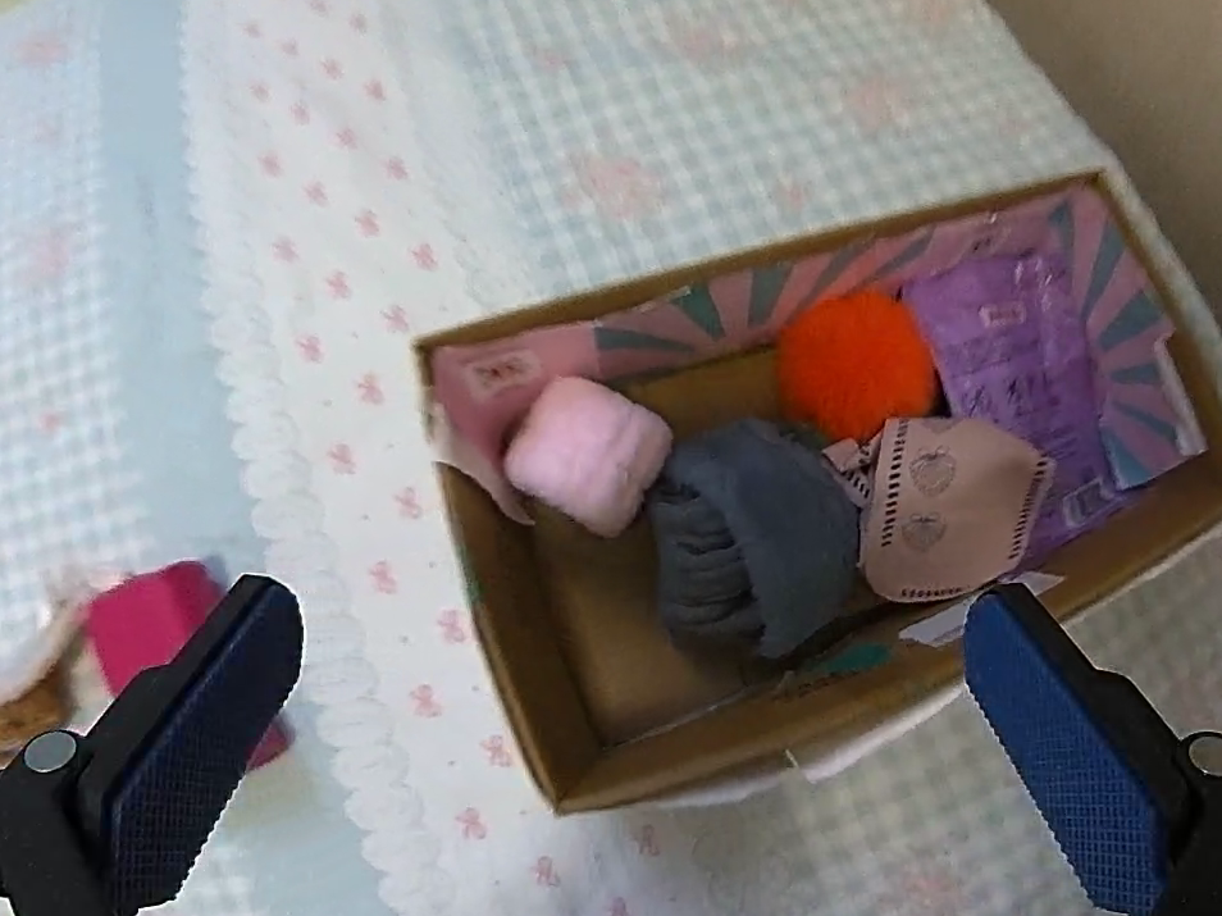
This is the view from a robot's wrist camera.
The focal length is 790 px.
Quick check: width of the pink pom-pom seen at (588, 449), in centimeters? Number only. 5.2
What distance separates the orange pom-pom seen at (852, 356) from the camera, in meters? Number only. 0.318
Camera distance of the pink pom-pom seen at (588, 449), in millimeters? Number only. 288
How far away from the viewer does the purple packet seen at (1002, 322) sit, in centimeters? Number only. 34.3
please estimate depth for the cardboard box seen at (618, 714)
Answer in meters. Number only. 0.311
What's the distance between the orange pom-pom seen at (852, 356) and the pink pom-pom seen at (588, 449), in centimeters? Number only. 11.6
